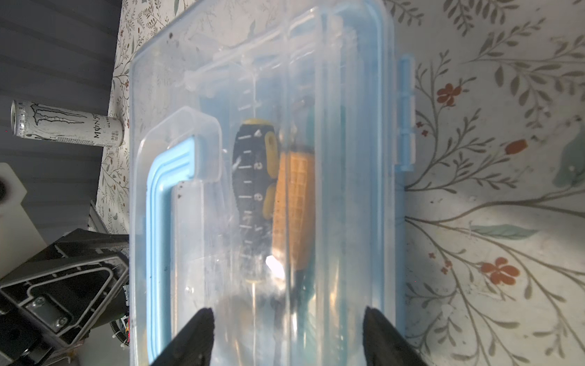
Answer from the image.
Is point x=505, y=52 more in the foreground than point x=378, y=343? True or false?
false

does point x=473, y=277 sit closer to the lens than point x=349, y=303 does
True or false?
false

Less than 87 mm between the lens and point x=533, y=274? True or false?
false

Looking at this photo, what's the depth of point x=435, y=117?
Somewhere near 159 mm.

